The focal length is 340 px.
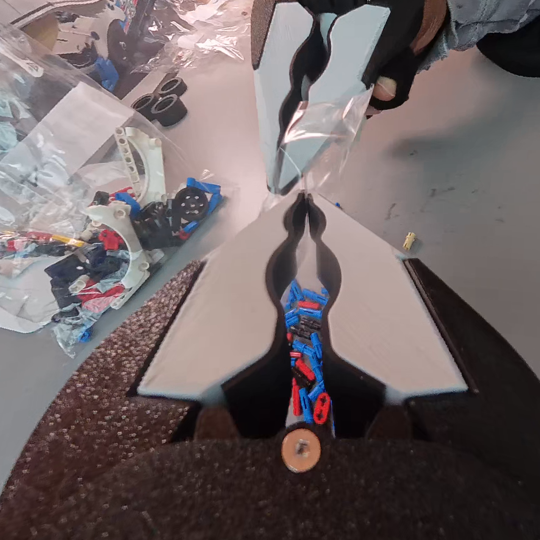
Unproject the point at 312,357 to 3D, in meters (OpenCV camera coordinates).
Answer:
(0.028, 0.052, 0.214)

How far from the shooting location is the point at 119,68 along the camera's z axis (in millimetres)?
592

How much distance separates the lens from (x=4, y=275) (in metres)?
0.27

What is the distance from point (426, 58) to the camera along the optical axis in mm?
221

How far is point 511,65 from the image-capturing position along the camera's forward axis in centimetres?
25.1

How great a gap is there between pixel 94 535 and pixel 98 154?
31.5 cm

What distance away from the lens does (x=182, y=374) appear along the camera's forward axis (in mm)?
72

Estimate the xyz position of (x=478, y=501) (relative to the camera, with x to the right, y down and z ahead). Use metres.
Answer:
(0.029, 0.031, 0.047)

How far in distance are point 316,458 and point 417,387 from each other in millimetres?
24

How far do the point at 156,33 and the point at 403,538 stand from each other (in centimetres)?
73.5

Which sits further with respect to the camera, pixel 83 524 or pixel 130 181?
pixel 130 181

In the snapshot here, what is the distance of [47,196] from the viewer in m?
0.30

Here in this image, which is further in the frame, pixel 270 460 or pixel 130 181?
pixel 130 181

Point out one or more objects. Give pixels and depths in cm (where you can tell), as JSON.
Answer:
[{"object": "small clear plastic bag", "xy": [327, 119]}, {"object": "grey table", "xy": [525, 220], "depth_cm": 19.3}]

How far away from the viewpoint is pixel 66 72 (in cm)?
26.7

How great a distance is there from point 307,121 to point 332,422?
0.519ft

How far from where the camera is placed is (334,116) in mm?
150
